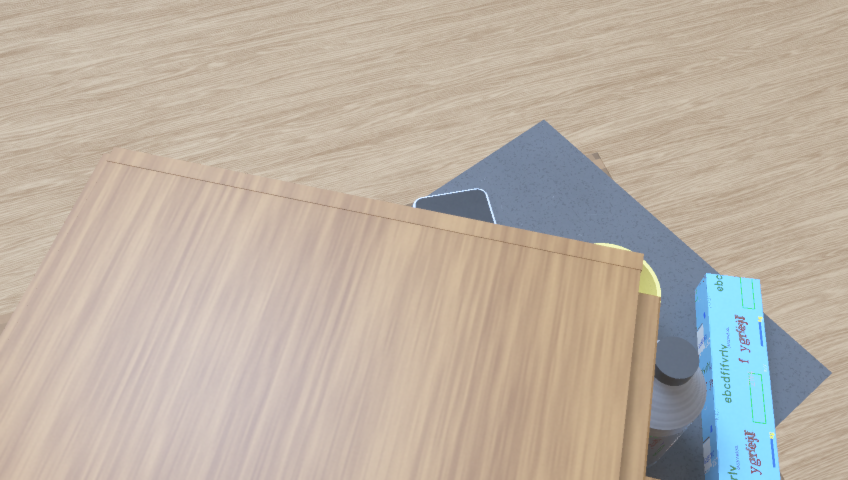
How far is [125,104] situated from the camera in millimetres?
1834

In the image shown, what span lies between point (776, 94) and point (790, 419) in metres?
0.806

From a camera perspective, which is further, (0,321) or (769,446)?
(0,321)

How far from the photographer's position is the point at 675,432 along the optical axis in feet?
1.817

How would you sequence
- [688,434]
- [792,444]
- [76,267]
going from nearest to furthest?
[76,267]
[688,434]
[792,444]

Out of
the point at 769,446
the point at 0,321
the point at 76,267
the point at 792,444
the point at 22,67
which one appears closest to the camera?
the point at 76,267

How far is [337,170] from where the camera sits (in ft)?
5.717

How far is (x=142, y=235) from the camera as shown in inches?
13.76

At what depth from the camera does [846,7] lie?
2.035 m

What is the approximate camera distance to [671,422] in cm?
54.3

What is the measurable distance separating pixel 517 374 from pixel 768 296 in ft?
4.698

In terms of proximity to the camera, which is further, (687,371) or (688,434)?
(688,434)

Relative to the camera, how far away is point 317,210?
35.8 centimetres

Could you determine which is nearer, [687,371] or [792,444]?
[687,371]

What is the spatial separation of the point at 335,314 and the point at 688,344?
11.54 inches

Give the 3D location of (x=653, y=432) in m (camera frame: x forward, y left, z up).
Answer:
(0.551, -0.159, -0.133)

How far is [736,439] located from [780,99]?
4.821 feet

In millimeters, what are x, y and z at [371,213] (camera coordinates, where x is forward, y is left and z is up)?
(357, 23, 12)

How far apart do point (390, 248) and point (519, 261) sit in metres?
0.056

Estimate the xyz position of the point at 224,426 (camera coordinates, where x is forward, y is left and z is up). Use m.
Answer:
(0.305, 0.076, -0.071)

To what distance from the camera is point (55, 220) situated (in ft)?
5.463

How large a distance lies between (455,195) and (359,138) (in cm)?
105.9

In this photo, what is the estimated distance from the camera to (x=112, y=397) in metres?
0.310
